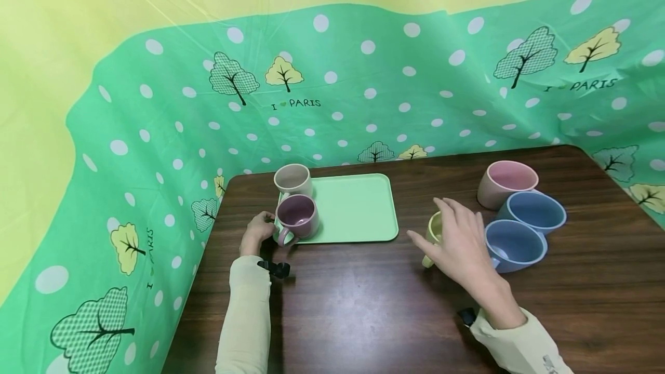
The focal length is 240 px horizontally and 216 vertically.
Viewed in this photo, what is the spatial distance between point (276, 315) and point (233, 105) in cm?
51.7

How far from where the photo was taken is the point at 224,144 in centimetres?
67.5

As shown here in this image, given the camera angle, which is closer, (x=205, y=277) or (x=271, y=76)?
(x=271, y=76)

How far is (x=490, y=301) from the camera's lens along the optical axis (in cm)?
31.4

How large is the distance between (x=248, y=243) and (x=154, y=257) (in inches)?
6.10

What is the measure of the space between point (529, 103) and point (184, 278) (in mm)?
870

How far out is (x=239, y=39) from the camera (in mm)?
435

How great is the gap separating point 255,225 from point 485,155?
0.661 m

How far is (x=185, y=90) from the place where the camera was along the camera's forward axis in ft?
1.713

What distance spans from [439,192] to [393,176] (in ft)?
0.403

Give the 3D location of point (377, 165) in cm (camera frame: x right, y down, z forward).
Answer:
(15.8, -7.3, 71.8)

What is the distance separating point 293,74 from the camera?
0.491 metres

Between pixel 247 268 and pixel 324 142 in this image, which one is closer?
pixel 247 268

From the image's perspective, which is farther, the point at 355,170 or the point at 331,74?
the point at 355,170

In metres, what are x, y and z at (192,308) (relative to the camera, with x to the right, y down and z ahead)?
(-0.290, 0.297, 0.535)

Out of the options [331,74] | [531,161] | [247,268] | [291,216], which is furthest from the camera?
[531,161]

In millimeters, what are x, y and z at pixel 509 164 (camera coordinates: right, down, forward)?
(385, -53, 503)

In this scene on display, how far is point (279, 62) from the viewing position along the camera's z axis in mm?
475

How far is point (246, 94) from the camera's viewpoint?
528mm

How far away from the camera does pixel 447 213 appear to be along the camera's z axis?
1.262 feet

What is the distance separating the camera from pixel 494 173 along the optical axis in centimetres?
50.9

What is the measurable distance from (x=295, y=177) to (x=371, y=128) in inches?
9.20

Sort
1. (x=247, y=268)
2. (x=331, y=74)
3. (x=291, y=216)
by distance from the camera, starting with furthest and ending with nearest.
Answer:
1. (x=291, y=216)
2. (x=331, y=74)
3. (x=247, y=268)
